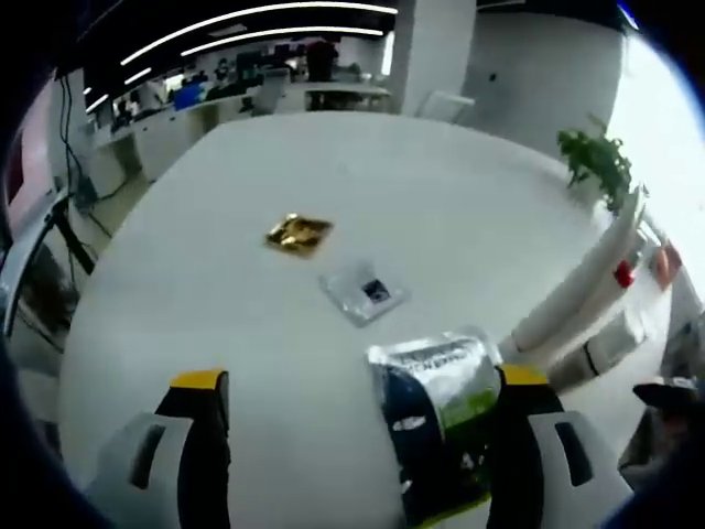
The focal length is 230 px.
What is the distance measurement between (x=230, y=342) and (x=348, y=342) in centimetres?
10.2

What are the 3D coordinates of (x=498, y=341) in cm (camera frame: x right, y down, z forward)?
(13.5, 7.5, 18.8)

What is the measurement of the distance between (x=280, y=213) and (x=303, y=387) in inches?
8.74

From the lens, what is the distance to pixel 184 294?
19.6cm

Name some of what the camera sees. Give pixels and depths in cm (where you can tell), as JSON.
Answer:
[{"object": "gold sachet", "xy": [297, 234], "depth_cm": 26.8}, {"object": "potted plant", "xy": [595, 160]}, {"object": "white table", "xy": [331, 165], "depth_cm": 40.4}, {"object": "clear sachet", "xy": [364, 292]}]

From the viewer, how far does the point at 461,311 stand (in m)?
0.21

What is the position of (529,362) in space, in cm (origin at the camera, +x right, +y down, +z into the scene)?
(15.0, 8.6, 15.1)

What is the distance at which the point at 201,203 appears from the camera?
1.016ft

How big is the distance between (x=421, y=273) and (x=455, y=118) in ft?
4.13

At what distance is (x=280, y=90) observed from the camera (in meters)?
1.39

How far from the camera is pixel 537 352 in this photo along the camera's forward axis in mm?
141

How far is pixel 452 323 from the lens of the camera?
0.656ft

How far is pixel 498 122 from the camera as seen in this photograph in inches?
87.54

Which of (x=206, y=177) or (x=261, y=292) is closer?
(x=261, y=292)

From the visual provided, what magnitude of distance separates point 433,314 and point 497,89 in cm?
337.6

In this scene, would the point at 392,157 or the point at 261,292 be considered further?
the point at 392,157

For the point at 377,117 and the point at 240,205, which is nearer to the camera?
the point at 240,205

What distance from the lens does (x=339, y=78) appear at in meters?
2.68
